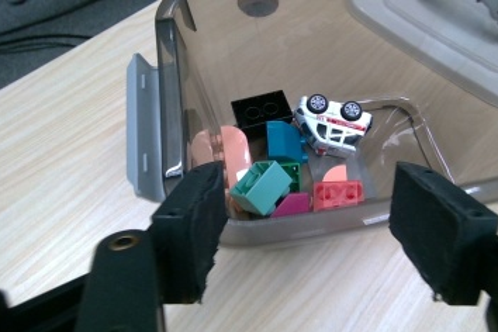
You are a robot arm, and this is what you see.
<question>camera to the red block located at (335, 193) distance pls
In meters, please.</question>
<answer>approximately 0.226 meters</answer>
<question>What does the teal block located at (263, 186) measure across in meters?</question>
<answer>approximately 0.037 meters</answer>
<question>Find the distance between the teal block located at (263, 186) and the camera. In meters, please.</question>
<answer>approximately 0.195 meters</answer>
